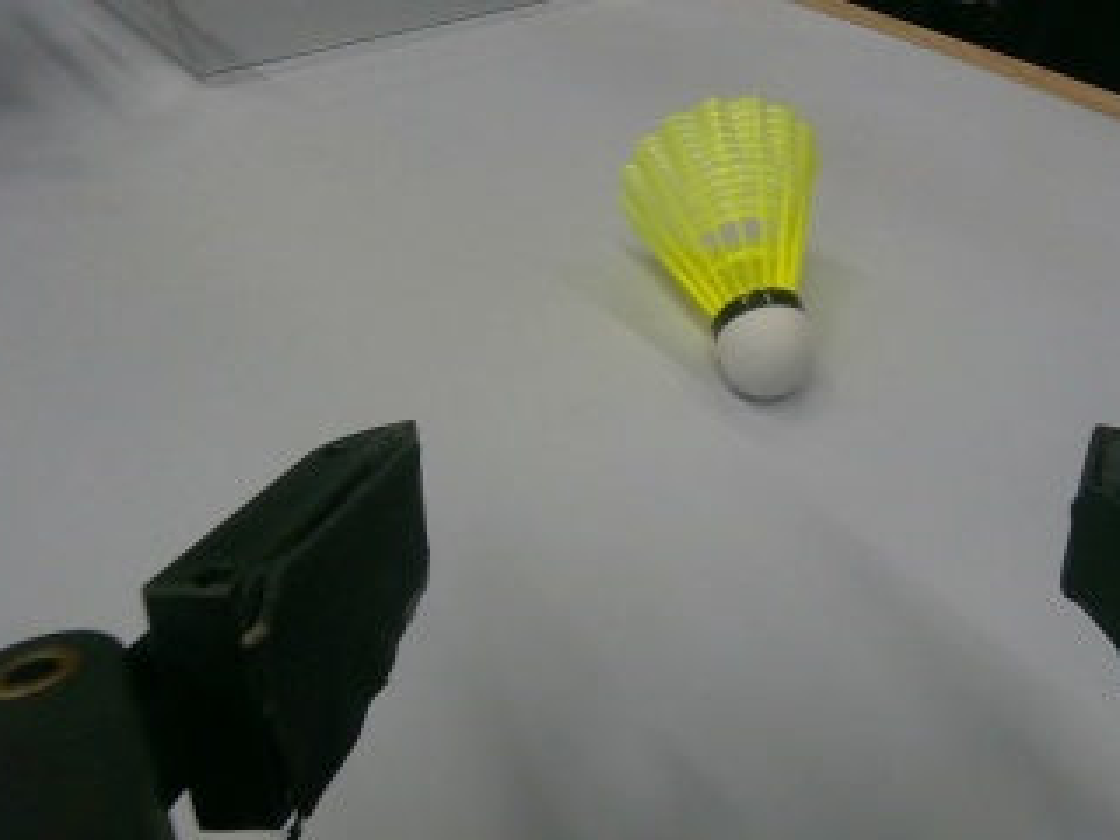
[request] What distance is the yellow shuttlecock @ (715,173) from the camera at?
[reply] Somewhere near 22.2 centimetres.
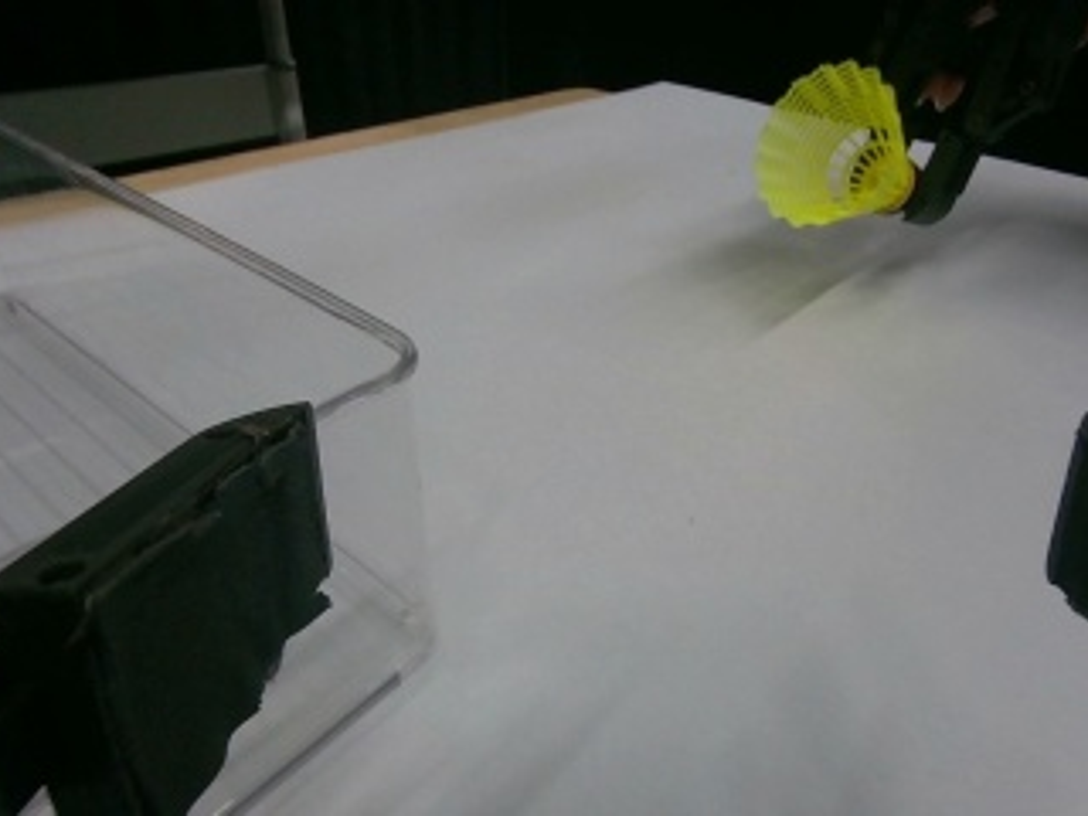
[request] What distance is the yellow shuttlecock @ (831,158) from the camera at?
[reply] Somewhere near 30.6 centimetres.
